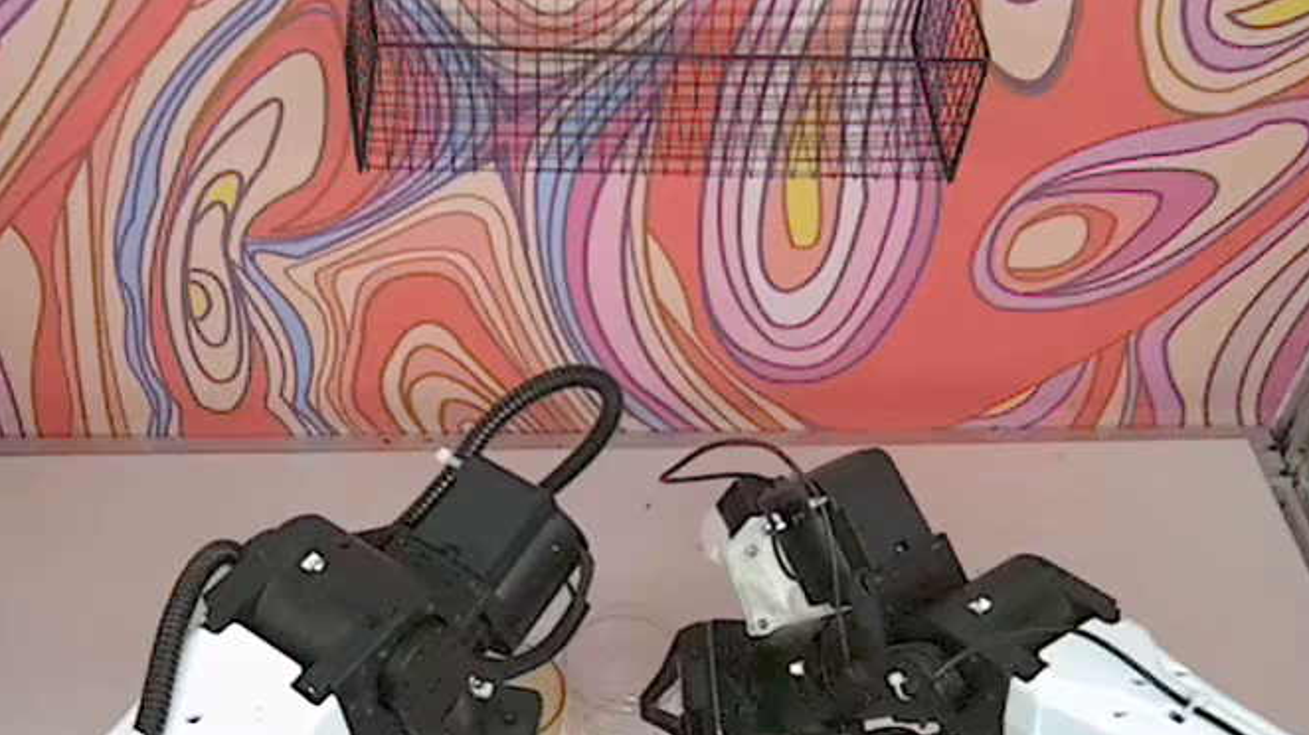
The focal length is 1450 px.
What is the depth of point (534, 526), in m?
0.601
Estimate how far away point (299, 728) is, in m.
0.491
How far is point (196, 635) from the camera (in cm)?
51.2
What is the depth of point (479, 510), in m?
0.594
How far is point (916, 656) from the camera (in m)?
0.613
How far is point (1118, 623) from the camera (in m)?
0.597
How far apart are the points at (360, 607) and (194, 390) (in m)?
0.767
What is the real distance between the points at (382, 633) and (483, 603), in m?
0.081
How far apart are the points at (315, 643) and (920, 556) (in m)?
0.301
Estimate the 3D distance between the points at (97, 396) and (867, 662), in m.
0.810
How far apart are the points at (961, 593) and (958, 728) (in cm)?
5.8
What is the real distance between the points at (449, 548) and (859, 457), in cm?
20.5
